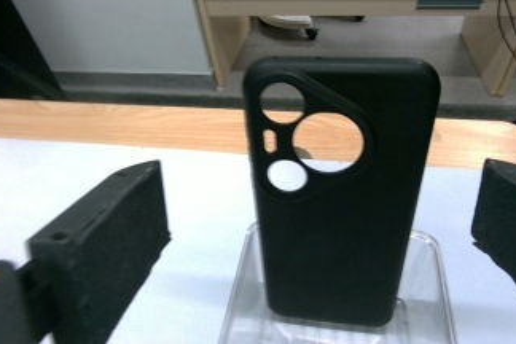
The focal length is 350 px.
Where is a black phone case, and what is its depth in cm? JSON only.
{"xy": [335, 225], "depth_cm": 16.7}
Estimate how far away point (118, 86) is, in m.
1.621
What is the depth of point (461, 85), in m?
1.467
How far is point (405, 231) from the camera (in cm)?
16.5
